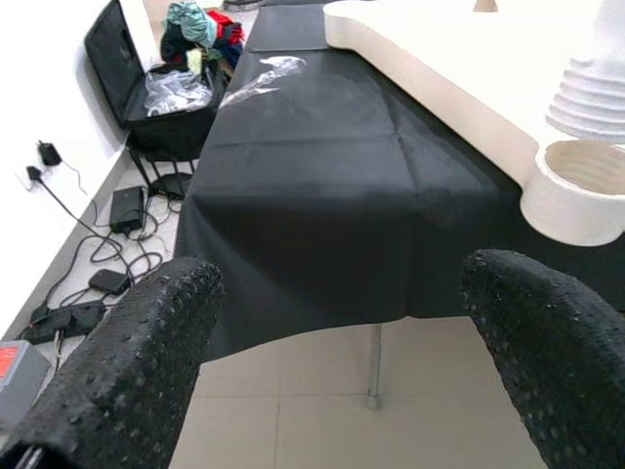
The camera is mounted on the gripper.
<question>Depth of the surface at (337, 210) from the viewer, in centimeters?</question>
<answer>Close to 28.5 cm.</answer>
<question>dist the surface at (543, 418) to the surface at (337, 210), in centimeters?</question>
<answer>roughly 22.1 cm</answer>
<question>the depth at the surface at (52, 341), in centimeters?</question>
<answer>Roughly 101.6 cm from the viewpoint.</answer>
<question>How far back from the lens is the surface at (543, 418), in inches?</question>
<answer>The depth is 2.8 in.</answer>
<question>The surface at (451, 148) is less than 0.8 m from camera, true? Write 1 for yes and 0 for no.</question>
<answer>1</answer>
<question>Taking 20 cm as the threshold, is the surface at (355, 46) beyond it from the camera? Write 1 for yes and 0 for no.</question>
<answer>1</answer>
